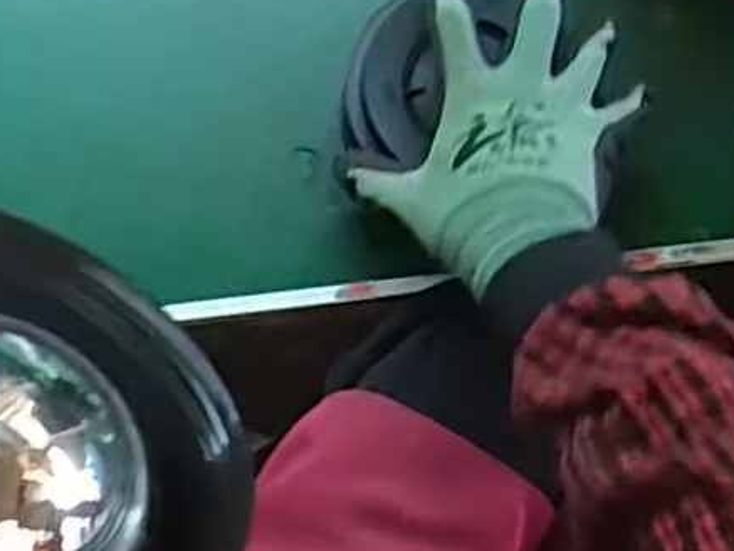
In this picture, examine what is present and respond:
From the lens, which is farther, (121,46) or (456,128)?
(121,46)

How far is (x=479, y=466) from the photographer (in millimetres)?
515

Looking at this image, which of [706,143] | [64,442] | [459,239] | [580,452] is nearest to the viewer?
[64,442]

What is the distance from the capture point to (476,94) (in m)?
0.507

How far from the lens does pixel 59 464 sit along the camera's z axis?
27.3 centimetres

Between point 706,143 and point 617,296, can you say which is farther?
point 706,143

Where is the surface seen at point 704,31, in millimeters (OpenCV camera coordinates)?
(188, -135, 620)

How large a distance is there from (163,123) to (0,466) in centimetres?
37.1

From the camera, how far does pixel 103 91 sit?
0.612 metres

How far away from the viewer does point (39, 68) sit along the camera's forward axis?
2.003 ft

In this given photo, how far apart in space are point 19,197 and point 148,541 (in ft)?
1.231

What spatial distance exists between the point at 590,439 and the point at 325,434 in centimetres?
18.6

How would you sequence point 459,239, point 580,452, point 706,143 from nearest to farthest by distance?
1. point 580,452
2. point 459,239
3. point 706,143

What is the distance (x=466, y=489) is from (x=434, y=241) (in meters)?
0.120

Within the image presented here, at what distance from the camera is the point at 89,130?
2.007 feet

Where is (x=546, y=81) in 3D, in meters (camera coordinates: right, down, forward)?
(0.083, -0.089, 0.512)

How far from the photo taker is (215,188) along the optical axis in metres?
0.604

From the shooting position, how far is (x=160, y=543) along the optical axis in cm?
27.8

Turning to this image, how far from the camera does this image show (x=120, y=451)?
284 millimetres

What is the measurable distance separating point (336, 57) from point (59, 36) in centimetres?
15.5

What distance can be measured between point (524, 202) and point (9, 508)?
0.898ft

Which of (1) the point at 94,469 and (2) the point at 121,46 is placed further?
(2) the point at 121,46

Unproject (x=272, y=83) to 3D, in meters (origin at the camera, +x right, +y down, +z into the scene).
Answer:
(-0.052, -0.104, 0.603)
